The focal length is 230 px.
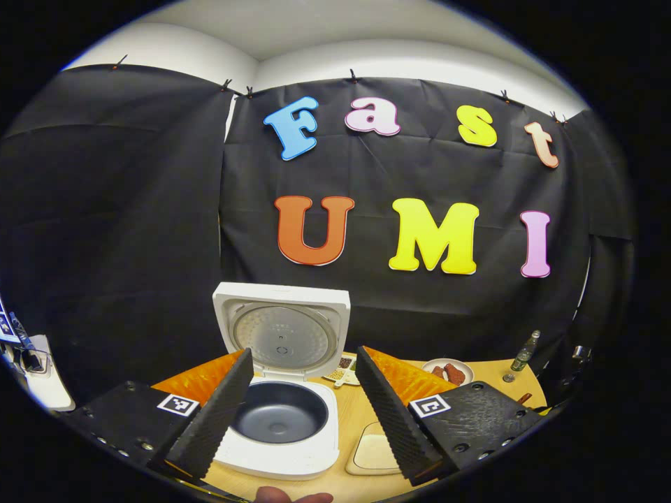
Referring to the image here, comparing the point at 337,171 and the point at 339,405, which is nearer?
the point at 339,405

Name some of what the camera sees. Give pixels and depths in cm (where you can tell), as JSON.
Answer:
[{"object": "rice cooker", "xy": [285, 412], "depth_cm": 35.1}, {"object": "board", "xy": [374, 450]}]

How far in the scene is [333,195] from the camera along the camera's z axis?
0.817 m

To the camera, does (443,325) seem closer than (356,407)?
No

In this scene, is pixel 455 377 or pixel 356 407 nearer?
pixel 356 407

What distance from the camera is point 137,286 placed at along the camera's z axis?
534 millimetres

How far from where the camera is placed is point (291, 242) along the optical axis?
0.854 metres

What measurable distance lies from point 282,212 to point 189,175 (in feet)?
1.393

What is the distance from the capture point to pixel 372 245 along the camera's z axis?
80.6cm

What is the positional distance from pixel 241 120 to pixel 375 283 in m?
1.034

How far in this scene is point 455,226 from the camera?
73.2 centimetres

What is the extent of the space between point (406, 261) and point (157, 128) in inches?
43.86

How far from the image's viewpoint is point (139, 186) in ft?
1.687

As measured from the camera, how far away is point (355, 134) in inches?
30.38

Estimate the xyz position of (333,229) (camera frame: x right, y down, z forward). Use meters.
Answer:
(-0.008, -0.093, 0.826)

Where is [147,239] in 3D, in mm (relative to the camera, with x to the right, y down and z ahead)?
(-646, -51, 569)

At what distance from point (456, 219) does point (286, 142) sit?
762 mm

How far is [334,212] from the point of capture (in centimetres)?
82.0
